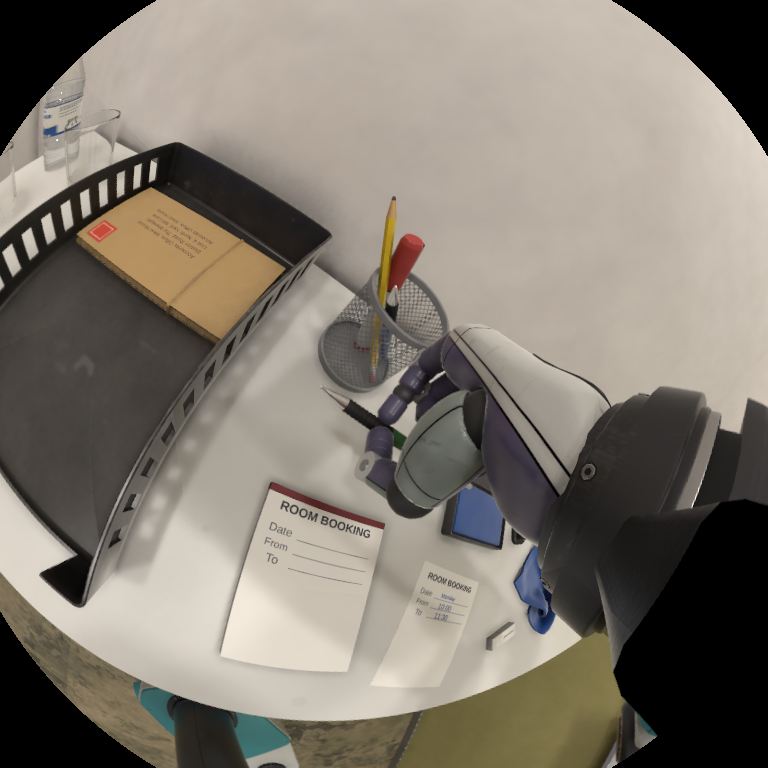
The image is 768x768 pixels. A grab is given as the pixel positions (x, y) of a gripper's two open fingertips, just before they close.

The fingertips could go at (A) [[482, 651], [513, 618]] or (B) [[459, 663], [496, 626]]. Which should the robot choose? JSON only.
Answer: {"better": "A", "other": "slips"}

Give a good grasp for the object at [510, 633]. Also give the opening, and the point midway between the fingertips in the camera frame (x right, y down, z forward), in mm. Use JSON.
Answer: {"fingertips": [[498, 616], [499, 653]], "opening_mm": 73, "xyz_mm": [159, 350, 231]}

